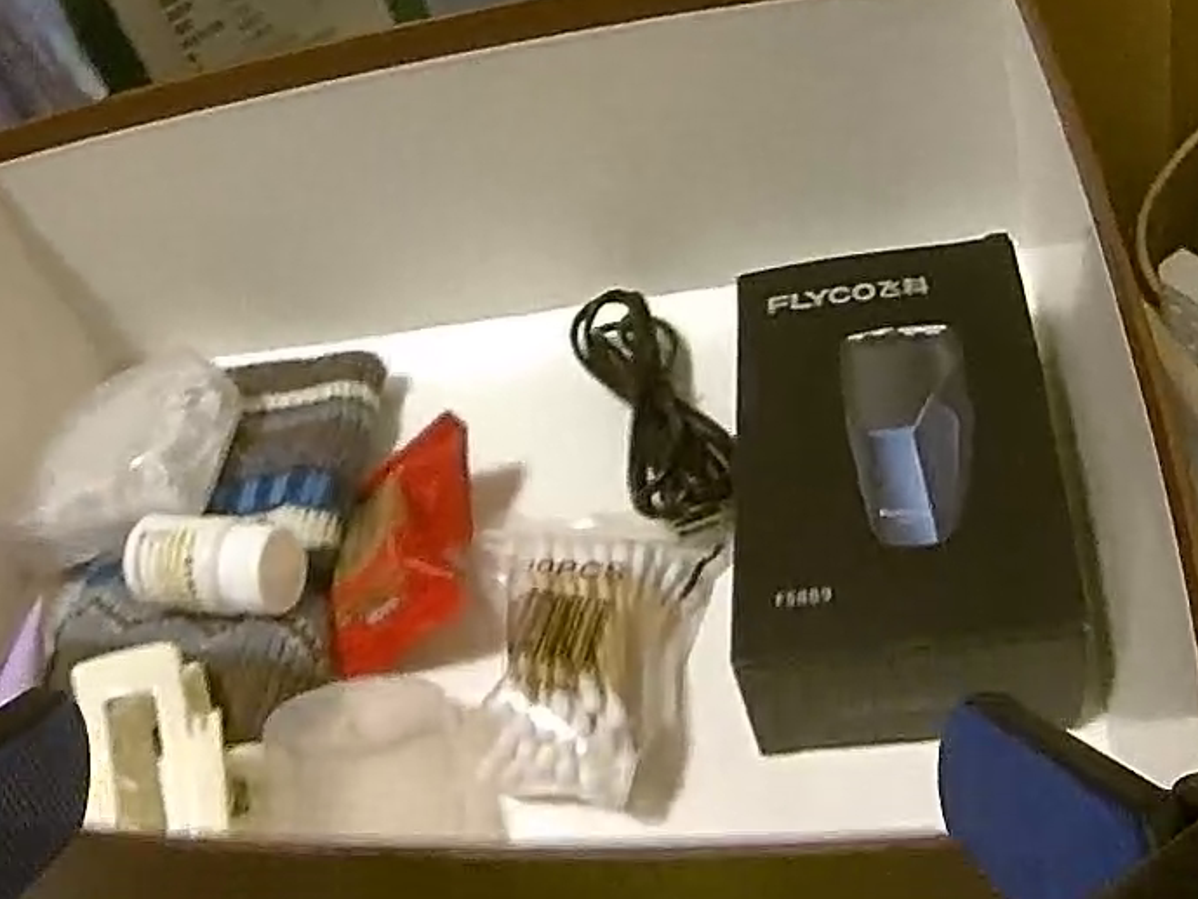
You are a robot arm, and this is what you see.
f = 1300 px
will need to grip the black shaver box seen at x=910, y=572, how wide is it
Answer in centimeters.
8 cm
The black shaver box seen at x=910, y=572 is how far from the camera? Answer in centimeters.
27 cm
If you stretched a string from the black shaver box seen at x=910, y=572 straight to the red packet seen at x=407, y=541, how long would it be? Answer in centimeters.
14 cm
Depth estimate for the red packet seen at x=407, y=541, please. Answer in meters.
0.35 m
